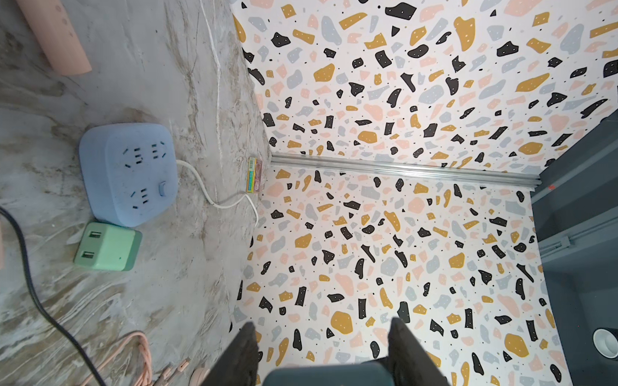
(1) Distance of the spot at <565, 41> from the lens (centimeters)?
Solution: Roughly 50.2 centimeters from the viewpoint.
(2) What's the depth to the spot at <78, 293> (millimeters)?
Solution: Roughly 247 millimeters.
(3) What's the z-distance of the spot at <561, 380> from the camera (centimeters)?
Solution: 65.7 centimeters or so.
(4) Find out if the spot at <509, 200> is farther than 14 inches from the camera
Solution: Yep.
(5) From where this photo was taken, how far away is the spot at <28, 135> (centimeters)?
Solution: 19.9 centimeters from the camera.
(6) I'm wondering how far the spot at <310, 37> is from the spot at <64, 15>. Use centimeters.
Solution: 45.9 centimeters or so.
